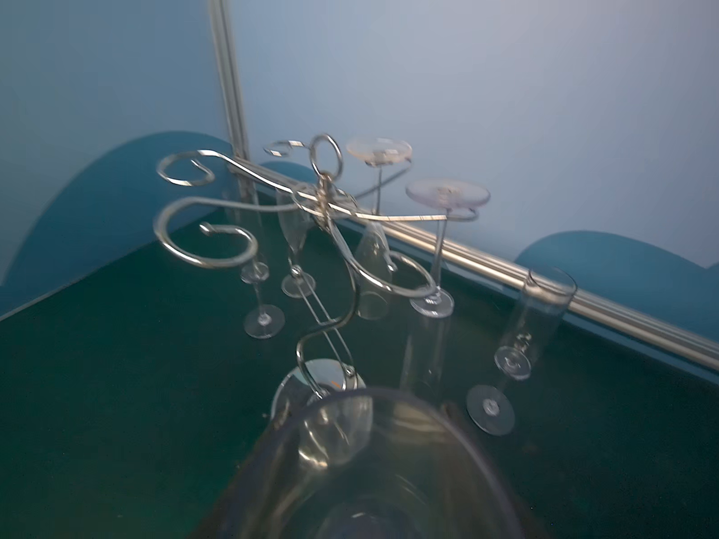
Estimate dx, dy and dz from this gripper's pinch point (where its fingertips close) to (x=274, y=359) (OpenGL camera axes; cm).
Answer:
(-14.0, -9.3, -41.3)

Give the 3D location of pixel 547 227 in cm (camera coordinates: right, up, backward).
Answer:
(34.9, 7.4, -55.8)

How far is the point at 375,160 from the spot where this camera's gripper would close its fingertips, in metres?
0.264

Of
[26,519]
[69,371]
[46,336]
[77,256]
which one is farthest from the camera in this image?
[77,256]

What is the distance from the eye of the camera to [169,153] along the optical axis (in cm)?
72.7

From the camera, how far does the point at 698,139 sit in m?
0.398

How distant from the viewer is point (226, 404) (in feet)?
1.484

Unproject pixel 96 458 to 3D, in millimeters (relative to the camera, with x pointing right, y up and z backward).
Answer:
(-329, -220, -396)

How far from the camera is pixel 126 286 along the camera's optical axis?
0.605 metres

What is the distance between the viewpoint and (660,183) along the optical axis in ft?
1.453

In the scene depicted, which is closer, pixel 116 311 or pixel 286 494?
pixel 286 494

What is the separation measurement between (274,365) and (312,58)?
0.589 m

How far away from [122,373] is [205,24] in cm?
72.1

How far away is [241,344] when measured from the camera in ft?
1.726

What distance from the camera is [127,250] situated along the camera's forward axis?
0.727m

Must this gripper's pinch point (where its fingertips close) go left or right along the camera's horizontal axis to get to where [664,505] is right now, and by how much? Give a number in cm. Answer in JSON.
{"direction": "right", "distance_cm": 38.0}

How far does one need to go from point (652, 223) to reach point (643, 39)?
0.251m

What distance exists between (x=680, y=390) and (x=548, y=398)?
0.232 m

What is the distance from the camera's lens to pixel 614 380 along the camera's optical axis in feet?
1.703

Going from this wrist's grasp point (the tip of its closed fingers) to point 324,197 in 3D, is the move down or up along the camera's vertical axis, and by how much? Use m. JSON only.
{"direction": "up", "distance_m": 0.098}

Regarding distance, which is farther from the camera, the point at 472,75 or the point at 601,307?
the point at 601,307

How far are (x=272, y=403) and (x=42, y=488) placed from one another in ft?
0.862

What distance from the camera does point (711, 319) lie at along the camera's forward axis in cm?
50.1

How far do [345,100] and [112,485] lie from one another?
0.691 metres

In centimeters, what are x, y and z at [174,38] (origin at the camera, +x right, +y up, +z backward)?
(-41.2, 48.2, -63.6)

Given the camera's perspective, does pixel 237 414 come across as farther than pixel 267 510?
Yes

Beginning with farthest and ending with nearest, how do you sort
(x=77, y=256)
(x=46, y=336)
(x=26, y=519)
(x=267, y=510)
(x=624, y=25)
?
1. (x=77, y=256)
2. (x=46, y=336)
3. (x=624, y=25)
4. (x=26, y=519)
5. (x=267, y=510)
